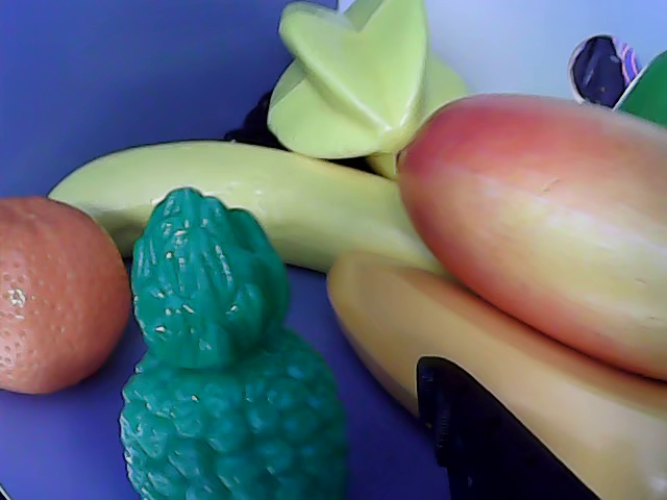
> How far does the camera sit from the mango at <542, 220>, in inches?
Around 5.3in
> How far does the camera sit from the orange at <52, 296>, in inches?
Around 6.1in
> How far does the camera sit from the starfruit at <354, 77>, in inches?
Around 8.5in
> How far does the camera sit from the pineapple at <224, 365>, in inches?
Around 4.2in
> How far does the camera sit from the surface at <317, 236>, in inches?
Around 8.4in
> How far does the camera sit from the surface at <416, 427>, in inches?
Around 6.6in
